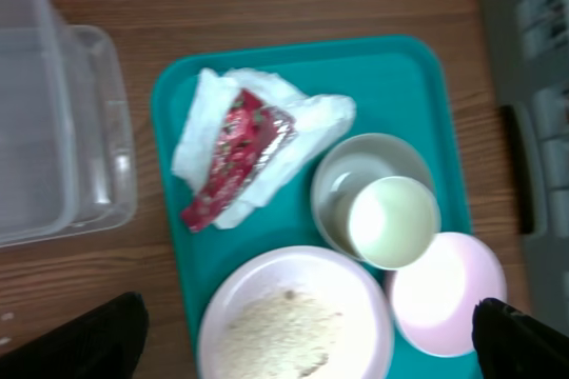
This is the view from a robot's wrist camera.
Which side of the white cup do I nudge, right or left, so it ends up closer to the middle of the image?
Answer: Right.
A vertical line starts at the photo's centre and slides sideways. To reach a side edge without ever crossing the white cup, which way should it slide, right or left?
Answer: Left.
Suppose you stand behind the camera facing the same way. Which shoulder, right or left, is the pink plate at column 435, row 290 closer to?
Answer: Right.
